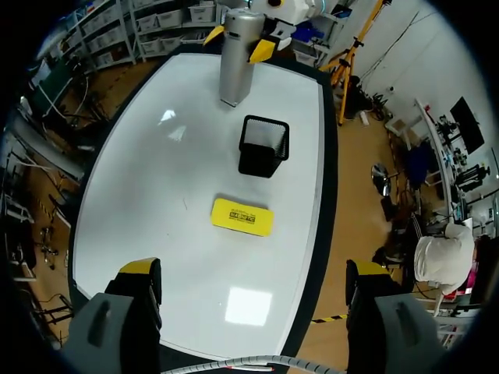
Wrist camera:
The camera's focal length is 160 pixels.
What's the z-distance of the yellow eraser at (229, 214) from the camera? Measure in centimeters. 28.5 cm
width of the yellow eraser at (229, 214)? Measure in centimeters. 4.7 cm
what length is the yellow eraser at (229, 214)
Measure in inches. 4.3 in
